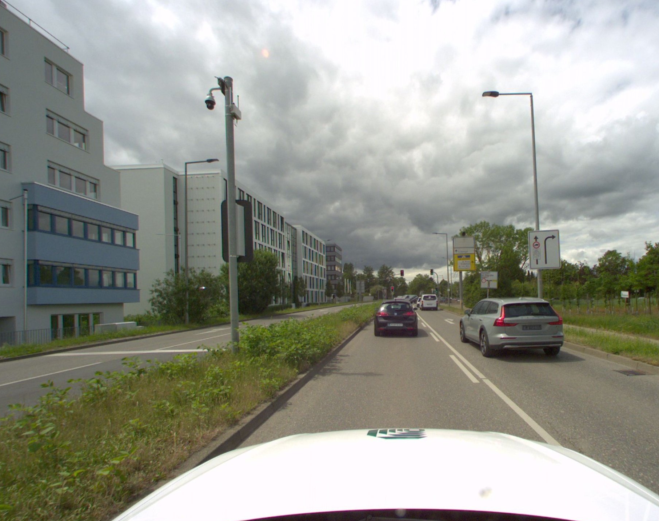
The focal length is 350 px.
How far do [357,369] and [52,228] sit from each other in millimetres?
36138

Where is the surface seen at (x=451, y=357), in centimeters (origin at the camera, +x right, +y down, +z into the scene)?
(302, 234, 816)

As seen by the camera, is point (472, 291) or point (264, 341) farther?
point (472, 291)

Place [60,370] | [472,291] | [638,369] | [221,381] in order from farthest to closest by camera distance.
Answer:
1. [472,291]
2. [60,370]
3. [638,369]
4. [221,381]

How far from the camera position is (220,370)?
559 centimetres

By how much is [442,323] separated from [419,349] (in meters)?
9.75

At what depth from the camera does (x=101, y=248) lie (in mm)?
32470

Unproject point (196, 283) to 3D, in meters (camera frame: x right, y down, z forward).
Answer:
(-8.22, 1.57, 24.59)

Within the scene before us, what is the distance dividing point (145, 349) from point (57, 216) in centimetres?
2139

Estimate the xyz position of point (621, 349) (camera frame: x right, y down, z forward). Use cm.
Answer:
(653, 193, 675)

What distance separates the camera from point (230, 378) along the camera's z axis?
566 centimetres

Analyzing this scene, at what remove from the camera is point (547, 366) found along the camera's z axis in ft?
21.4

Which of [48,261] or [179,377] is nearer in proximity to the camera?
[179,377]

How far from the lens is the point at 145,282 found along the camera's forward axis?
160 feet

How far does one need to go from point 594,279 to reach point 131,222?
40.9m

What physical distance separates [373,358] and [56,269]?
28596 mm

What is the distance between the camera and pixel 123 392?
491cm

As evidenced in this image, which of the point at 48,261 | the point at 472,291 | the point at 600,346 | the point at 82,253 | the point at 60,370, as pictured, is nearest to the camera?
the point at 600,346

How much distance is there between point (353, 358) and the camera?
8536 mm

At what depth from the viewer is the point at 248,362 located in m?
6.09

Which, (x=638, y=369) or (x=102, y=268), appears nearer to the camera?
(x=638, y=369)

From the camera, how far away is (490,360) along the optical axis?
24.9 ft

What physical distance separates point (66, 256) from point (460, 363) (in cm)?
3081
